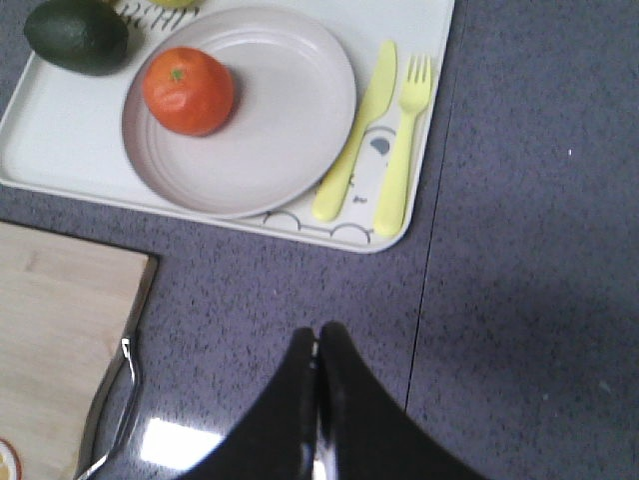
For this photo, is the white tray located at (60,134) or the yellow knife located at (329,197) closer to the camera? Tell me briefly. That's the yellow knife.
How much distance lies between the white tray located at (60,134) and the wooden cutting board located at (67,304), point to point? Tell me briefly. ~16.2 centimetres
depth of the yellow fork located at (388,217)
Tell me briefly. That's 37.4 centimetres.
